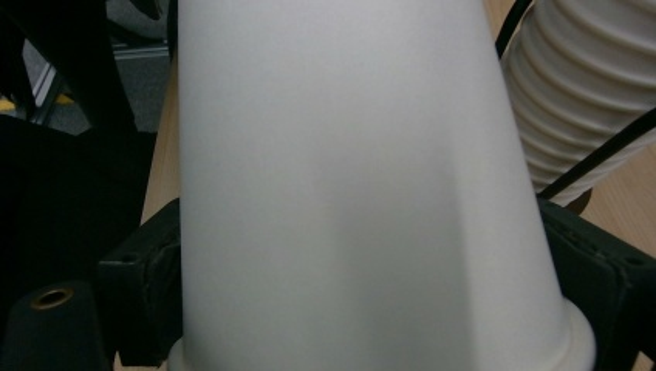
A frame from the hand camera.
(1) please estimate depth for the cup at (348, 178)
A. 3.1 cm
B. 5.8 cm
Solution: B
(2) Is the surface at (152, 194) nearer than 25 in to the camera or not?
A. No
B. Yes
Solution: B
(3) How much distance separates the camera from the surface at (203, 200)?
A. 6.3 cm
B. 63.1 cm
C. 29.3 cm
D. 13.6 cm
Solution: A
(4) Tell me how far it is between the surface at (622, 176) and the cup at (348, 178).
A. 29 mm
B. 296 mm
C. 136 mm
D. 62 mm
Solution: B
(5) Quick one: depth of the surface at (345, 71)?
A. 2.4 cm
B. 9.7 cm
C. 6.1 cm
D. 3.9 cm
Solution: C
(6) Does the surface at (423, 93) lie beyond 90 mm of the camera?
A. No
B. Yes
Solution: A
